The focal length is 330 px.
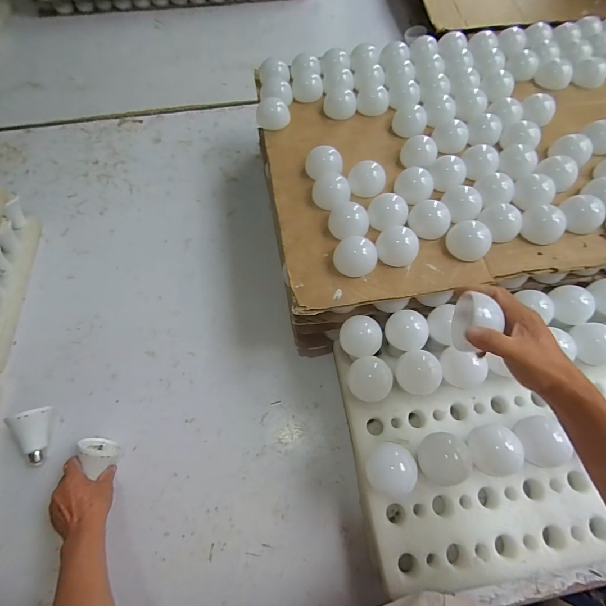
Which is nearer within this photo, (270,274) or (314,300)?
(314,300)

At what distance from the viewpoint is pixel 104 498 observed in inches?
18.86

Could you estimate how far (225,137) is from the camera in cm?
93.0

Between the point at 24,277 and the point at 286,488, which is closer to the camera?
the point at 286,488

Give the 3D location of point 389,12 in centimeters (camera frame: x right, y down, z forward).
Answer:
(32.0, -107.3, 122.1)

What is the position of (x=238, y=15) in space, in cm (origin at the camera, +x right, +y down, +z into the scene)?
(-24.3, -107.8, 124.1)

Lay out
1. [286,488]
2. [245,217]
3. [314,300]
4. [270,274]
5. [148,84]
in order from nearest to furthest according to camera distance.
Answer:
[314,300], [286,488], [270,274], [245,217], [148,84]

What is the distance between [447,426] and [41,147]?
120.2 centimetres

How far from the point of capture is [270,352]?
65.1 cm

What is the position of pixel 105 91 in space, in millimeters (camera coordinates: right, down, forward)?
(-616, -662, 1035)

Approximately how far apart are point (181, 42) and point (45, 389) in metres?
1.200

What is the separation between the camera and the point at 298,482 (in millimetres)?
563

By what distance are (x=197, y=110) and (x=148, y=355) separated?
76.0 centimetres

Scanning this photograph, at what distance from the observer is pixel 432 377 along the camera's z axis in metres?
0.484

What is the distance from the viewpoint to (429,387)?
0.486 m

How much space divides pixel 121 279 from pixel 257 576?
615 mm

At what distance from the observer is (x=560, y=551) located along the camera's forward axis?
459 millimetres

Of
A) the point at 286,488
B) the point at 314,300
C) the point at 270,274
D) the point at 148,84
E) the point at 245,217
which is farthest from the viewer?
the point at 148,84

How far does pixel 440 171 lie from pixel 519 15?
908 millimetres

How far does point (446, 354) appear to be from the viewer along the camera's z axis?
0.503 meters

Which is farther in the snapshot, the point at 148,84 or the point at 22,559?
the point at 148,84

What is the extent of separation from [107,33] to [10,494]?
147.7 cm

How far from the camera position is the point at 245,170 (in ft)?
2.880
